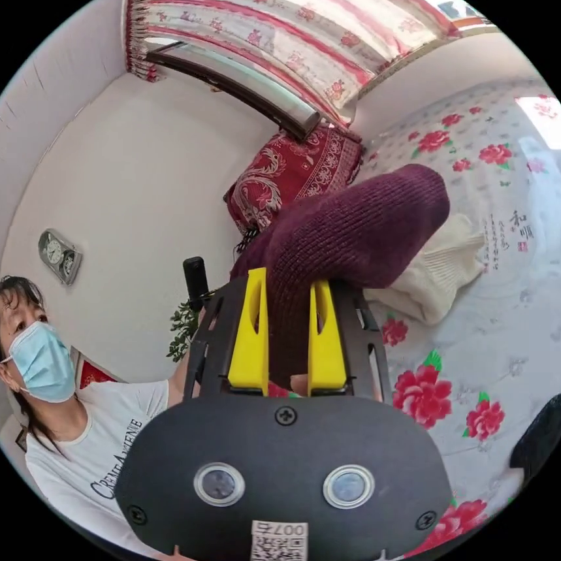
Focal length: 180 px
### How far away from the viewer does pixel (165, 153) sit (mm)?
The depth is 1093 millimeters.

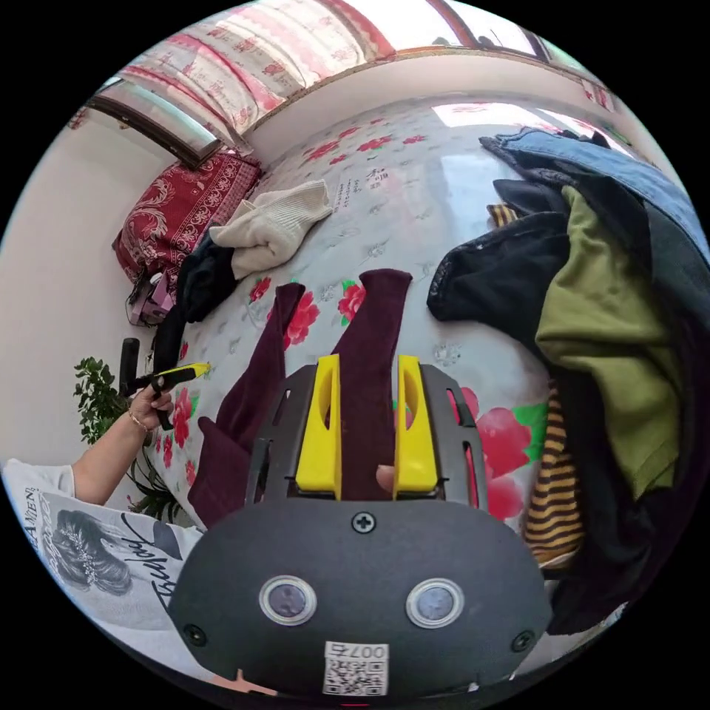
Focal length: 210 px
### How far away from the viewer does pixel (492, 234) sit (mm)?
The depth is 235 millimeters.

